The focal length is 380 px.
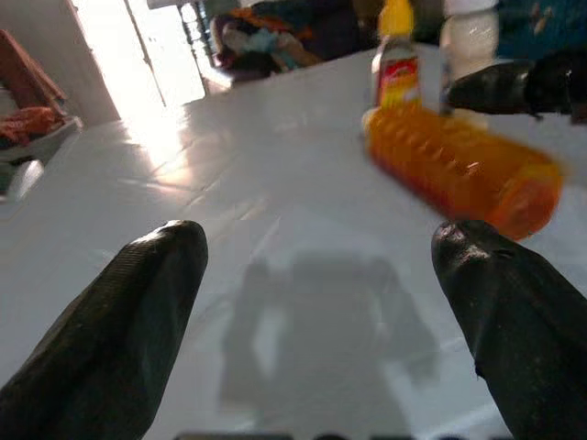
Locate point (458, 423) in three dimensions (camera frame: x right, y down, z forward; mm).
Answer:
(71, 89, 159)

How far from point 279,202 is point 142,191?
0.609 ft

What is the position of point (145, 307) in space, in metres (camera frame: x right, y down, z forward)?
(-0.027, 0.016, 0.066)

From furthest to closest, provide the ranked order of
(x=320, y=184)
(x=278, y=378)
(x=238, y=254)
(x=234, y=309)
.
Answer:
(x=320, y=184)
(x=238, y=254)
(x=234, y=309)
(x=278, y=378)

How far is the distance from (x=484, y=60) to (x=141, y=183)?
0.39 meters

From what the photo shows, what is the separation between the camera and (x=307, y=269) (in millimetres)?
263

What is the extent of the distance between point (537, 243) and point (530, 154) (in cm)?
5.8

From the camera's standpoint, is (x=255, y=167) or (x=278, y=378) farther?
(x=255, y=167)

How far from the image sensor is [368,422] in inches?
6.55

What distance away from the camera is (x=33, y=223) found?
0.42 m

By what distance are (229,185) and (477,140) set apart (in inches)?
9.72

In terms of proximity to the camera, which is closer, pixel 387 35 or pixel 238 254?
pixel 238 254

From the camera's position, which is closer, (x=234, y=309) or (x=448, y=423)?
(x=448, y=423)

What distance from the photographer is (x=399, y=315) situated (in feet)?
0.70

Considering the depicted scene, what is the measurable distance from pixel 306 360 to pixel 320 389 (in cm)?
1.9

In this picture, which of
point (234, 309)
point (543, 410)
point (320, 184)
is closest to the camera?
point (543, 410)

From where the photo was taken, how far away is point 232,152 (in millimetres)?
487

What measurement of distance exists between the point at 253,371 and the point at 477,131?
234 mm

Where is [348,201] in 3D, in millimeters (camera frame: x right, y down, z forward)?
(47, -16, 329)

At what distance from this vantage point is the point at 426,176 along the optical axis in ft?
0.97

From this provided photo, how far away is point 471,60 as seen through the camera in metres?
0.33

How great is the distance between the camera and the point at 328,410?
175mm

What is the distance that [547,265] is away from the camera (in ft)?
0.24
